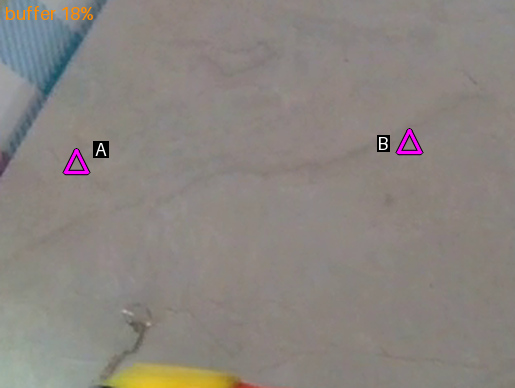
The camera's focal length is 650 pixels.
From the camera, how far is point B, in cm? 43.3cm
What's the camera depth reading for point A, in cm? 66.7cm
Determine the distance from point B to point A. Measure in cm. 36.7cm
